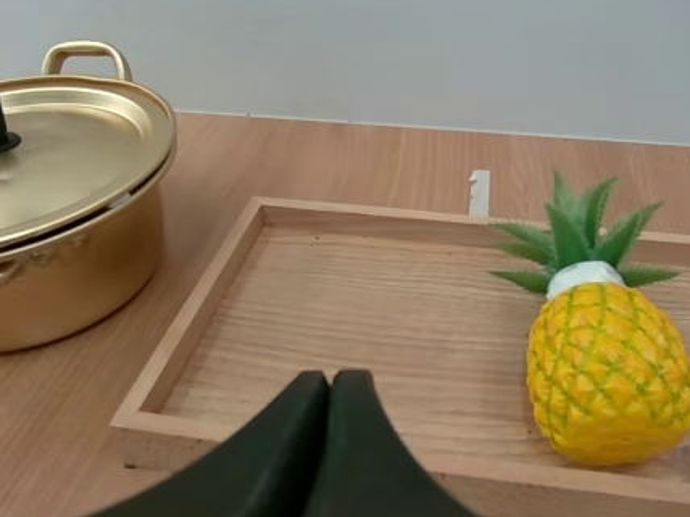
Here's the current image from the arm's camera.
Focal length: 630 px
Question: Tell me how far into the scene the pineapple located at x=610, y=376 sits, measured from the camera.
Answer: about 7.8in

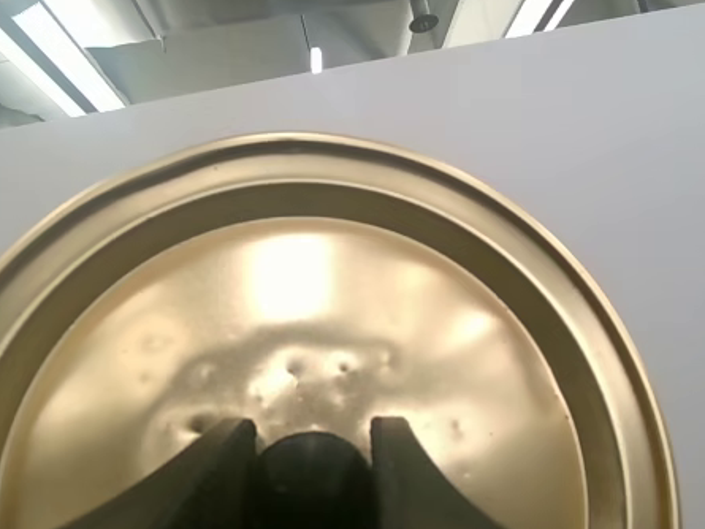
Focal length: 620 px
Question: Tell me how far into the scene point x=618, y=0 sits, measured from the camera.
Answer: about 141.0in

